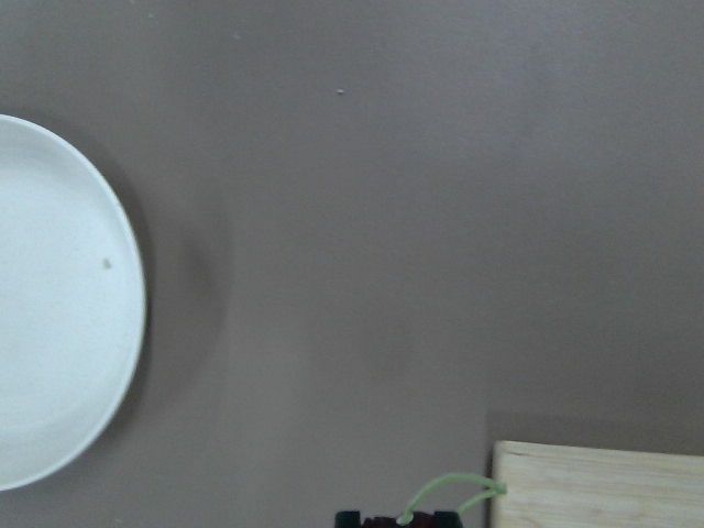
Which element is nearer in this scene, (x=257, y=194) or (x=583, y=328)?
(x=583, y=328)

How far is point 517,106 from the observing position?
265 mm

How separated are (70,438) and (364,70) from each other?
0.252 metres

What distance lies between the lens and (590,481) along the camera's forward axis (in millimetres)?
237

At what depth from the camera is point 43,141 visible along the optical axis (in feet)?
0.885

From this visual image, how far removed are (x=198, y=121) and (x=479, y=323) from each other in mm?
189

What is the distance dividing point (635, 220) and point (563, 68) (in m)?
0.086

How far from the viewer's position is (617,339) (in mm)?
255

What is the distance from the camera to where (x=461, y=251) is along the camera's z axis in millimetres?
266

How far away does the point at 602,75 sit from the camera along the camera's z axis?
0.855 ft

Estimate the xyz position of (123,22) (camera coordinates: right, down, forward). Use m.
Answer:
(-0.133, -0.139, 0.293)

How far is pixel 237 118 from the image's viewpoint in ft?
0.928

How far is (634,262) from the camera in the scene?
0.839ft

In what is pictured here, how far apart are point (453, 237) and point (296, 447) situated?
0.140 meters

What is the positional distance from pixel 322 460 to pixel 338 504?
0.024m

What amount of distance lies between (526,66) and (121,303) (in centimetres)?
25.2

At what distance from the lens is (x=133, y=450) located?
283 mm

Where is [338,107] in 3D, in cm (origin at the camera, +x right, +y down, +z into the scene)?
(-0.8, -8.4, 27.6)

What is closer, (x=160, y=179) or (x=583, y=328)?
(x=583, y=328)

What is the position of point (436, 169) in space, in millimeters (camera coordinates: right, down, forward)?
(44, -49, 269)
